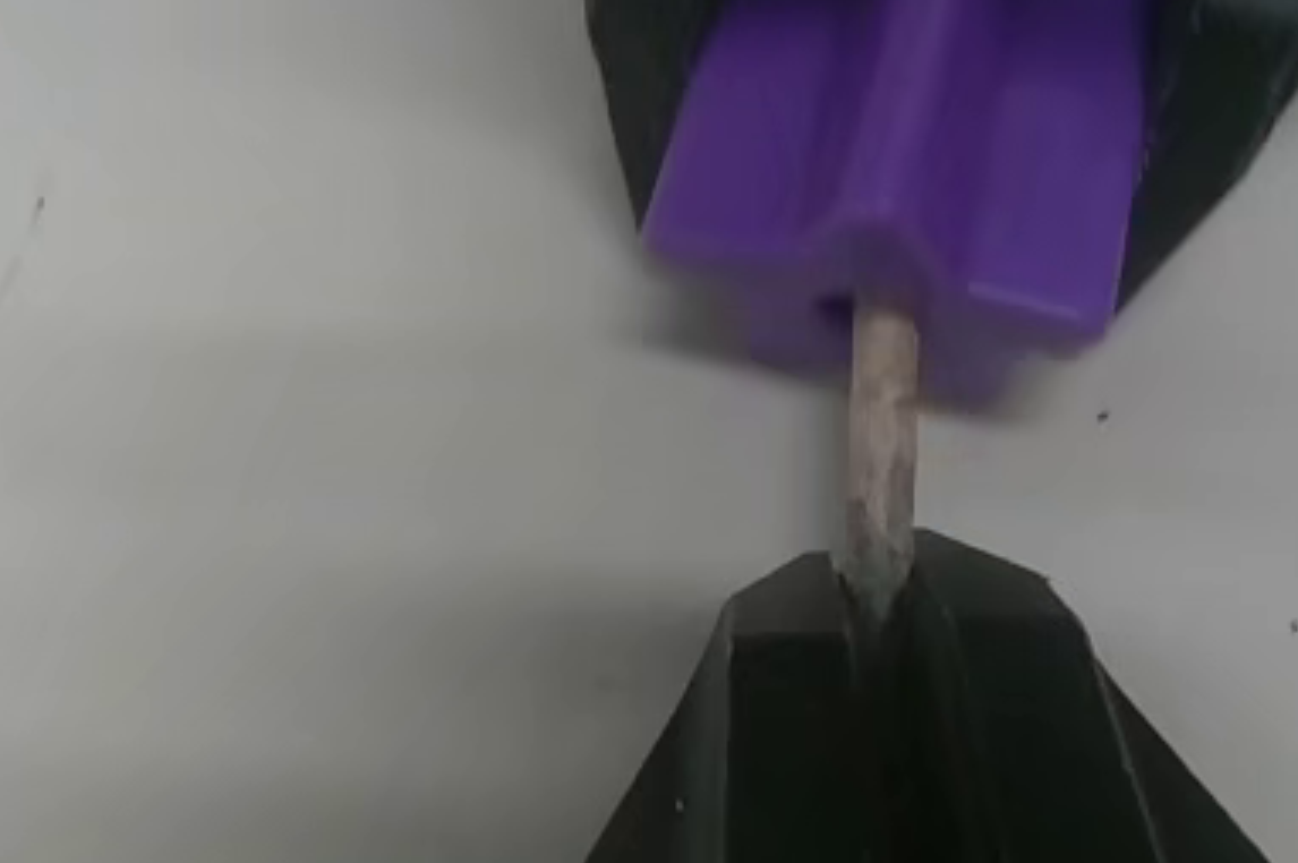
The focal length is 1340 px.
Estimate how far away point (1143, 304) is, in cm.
10.9
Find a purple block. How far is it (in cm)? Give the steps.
Location: (912, 110)
Endpoints: (697, 63), (1138, 147)
Size in pixels = sqrt((1138 - 697)^2 + (147 - 63)^2) = 449 px
Actual size ≈ 3.1 cm
Distance from the camera = focal length * actual size / size in pixels = 1340 * 3.1 / 449 = 9.3 cm
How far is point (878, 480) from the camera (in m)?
0.09
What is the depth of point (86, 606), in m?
0.11
